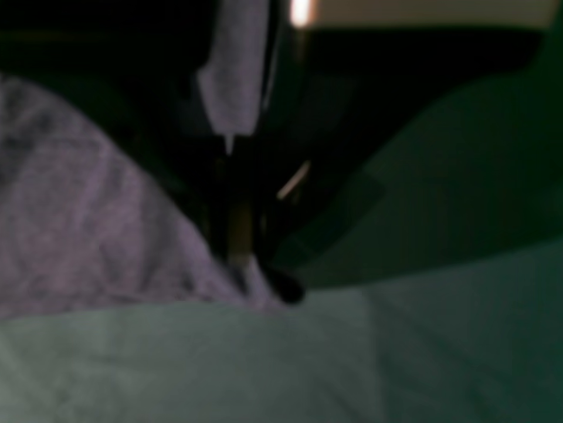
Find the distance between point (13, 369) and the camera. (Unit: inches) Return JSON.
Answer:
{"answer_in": 7.0}
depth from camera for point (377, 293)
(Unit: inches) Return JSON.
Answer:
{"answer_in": 4.9}
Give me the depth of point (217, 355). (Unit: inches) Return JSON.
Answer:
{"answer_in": 5.5}
